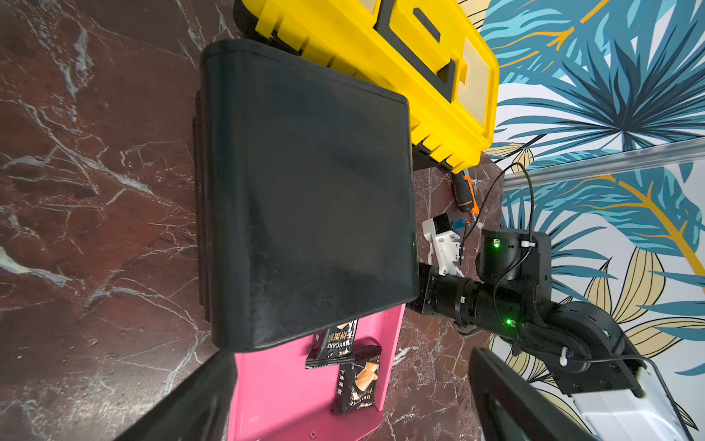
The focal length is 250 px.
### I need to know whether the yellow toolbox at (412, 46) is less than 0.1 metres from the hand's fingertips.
no

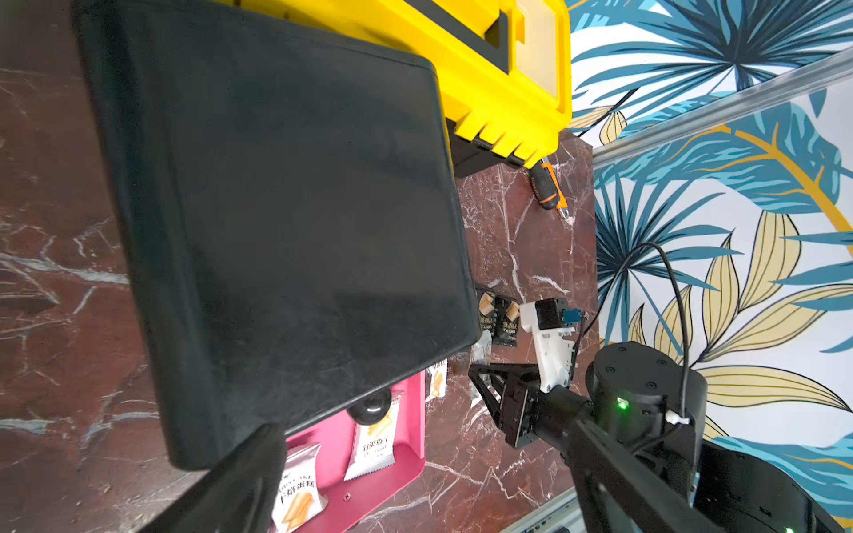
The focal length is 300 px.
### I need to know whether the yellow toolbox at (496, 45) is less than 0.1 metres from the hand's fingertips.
no

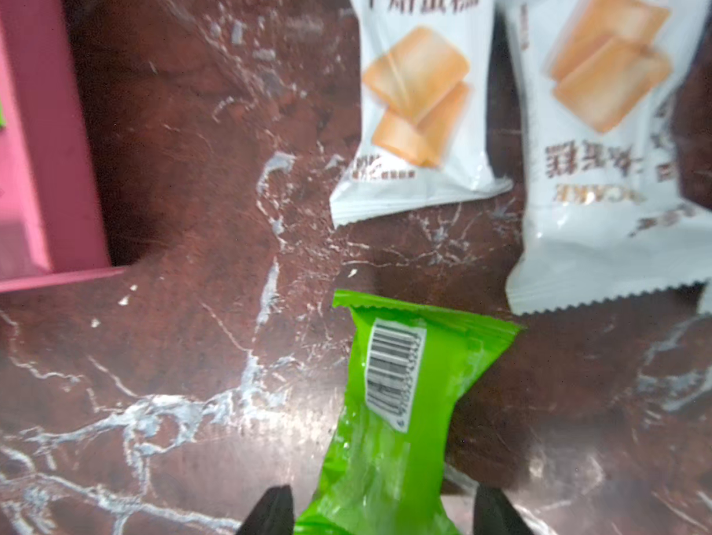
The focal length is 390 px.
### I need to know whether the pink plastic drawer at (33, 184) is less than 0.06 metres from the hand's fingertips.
no

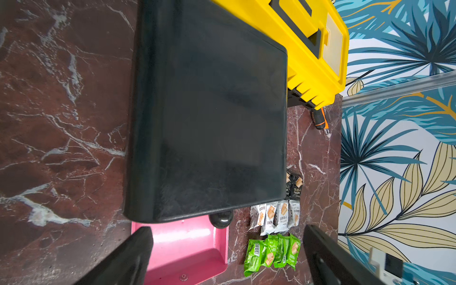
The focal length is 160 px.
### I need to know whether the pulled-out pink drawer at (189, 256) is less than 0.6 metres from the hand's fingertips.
yes

